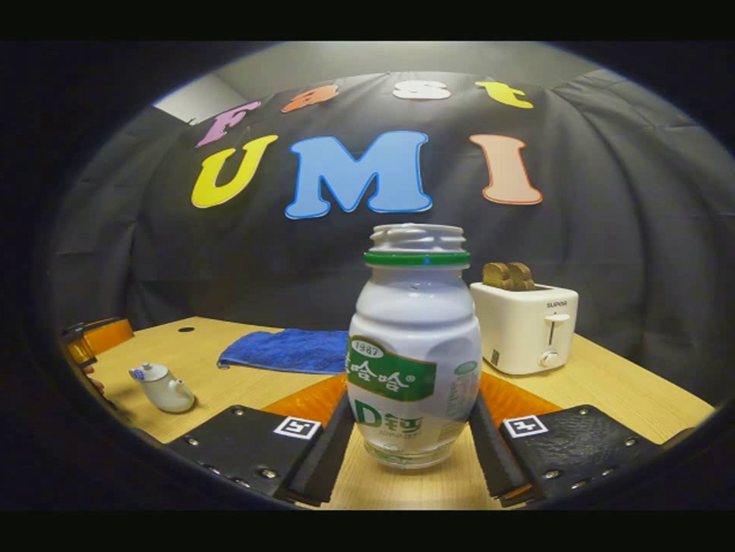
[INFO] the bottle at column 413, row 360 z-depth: 3 in
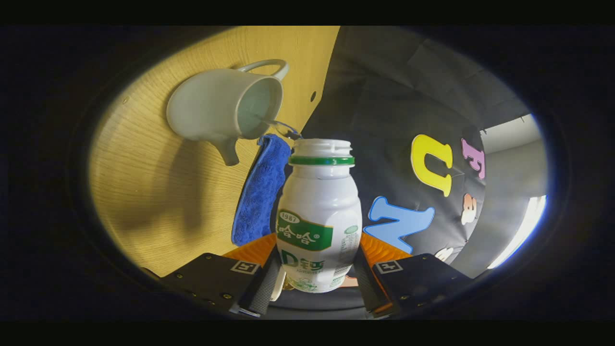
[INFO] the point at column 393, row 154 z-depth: 21 in
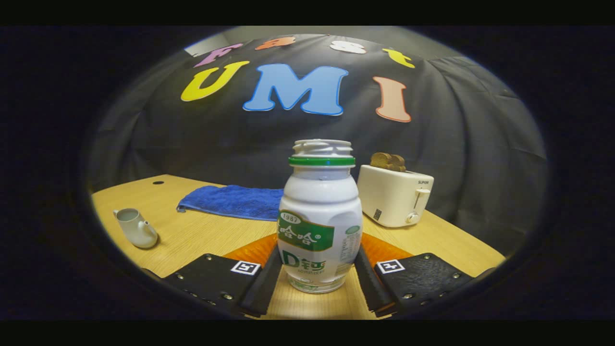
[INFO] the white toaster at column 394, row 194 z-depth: 11 in
